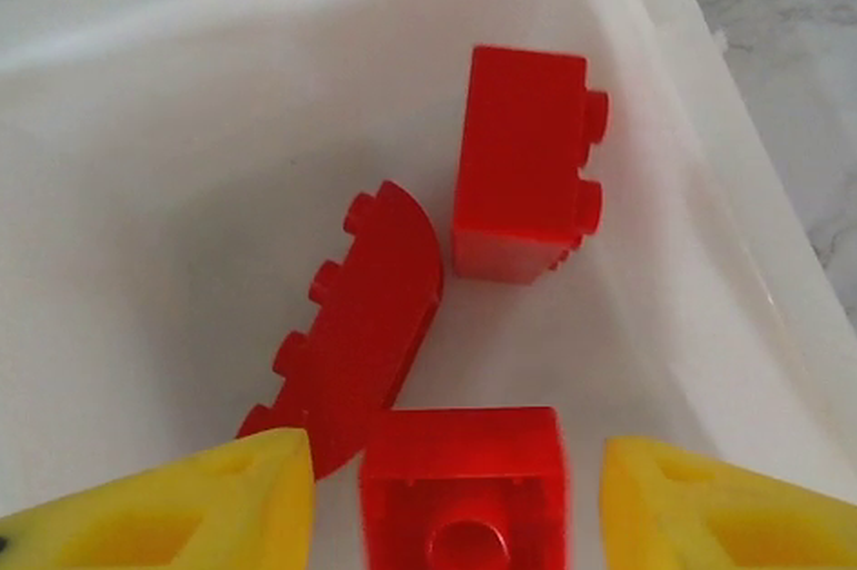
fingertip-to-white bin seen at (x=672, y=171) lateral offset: right 0.033 m
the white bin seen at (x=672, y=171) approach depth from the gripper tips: 0.032 m
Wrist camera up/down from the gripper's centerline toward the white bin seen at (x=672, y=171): up
